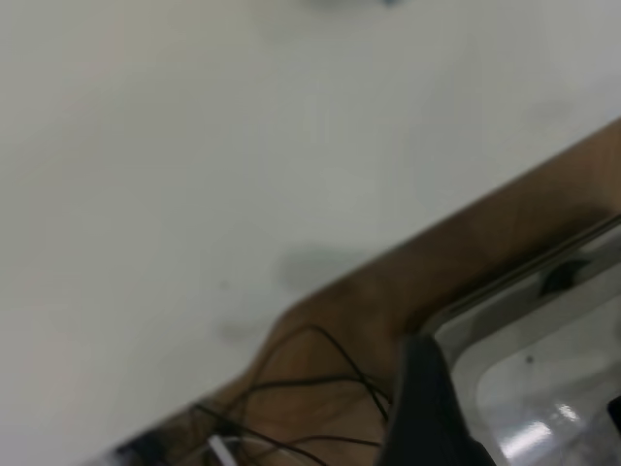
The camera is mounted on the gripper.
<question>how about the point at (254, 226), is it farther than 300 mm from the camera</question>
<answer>yes</answer>
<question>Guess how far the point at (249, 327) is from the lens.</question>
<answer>399 mm</answer>
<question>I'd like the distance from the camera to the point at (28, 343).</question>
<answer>400 mm</answer>
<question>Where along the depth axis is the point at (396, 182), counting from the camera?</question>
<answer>409 mm</answer>
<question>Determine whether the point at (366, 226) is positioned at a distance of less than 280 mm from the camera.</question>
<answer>no</answer>
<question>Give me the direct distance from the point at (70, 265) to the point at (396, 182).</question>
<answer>230 mm</answer>
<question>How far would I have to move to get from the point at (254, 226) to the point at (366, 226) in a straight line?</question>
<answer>77 mm</answer>
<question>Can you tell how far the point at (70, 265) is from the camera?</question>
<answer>409 mm</answer>
